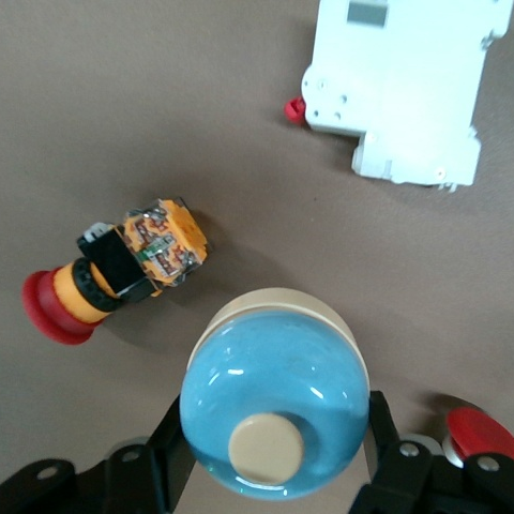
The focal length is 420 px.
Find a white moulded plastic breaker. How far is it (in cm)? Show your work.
Location: (407, 86)
Opposite edges: (311, 59), (476, 97)
Apparent size = √((476 - 311)² + (97 - 59)²) = 169 px
Actual size ≈ 6.1 cm
Distance from the camera = focal length × actual size / apparent size = 420 × 6.1 / 169 = 15.2 cm
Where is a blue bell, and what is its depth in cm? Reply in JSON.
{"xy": [274, 405], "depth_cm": 11.3}
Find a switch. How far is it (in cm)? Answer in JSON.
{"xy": [123, 269], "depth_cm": 17.5}
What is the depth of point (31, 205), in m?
0.201
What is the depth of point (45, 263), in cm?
20.8
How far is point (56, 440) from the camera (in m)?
0.232
